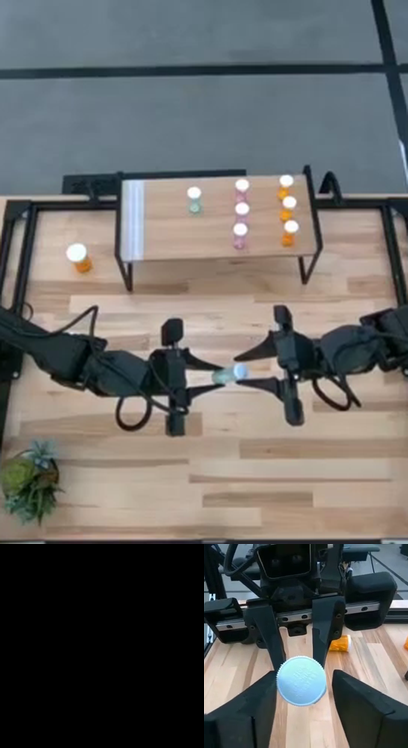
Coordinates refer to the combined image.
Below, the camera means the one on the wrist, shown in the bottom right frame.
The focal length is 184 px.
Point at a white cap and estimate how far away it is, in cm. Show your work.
Pixel: (299, 680)
Endpoints: (301, 656), (301, 705)
Apparent size = 705 − 656 = 49 px
True size ≈ 2.6 cm
Distance = focal length × true size ÷ apparent size = 184 × 2.6 ÷ 49 = 9.8 cm
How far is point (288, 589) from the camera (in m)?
0.177
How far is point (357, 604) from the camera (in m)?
0.183
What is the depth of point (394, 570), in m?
3.513
